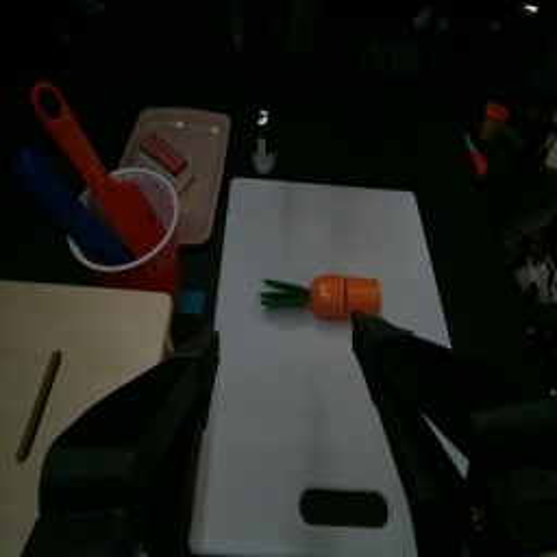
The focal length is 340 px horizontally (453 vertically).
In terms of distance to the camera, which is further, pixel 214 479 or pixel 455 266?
pixel 455 266

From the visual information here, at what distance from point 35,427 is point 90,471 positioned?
0.201 m

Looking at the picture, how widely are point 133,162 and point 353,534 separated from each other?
426mm

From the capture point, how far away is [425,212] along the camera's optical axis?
17.80 inches

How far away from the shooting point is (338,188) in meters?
0.461

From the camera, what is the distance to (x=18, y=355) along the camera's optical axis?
240 mm

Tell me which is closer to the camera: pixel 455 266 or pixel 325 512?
pixel 325 512

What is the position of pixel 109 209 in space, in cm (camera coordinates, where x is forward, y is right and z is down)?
(30.9, -15.5, -4.9)

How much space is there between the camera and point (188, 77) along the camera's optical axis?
56.1 cm

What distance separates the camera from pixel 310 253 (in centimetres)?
41.1

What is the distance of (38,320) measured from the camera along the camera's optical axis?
0.253m

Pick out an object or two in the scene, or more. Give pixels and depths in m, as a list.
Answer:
- carrot (331, 294): 0.355 m
- slim dark stick (44, 405): 0.231 m

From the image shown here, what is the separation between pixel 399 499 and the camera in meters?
0.298

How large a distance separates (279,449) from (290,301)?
0.114 meters

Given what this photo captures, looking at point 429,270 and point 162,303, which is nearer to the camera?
point 162,303

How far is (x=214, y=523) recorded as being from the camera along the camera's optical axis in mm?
285

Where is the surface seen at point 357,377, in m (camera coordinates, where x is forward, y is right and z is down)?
(0.346, 0.079, 0.073)

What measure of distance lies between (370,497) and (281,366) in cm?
12.1
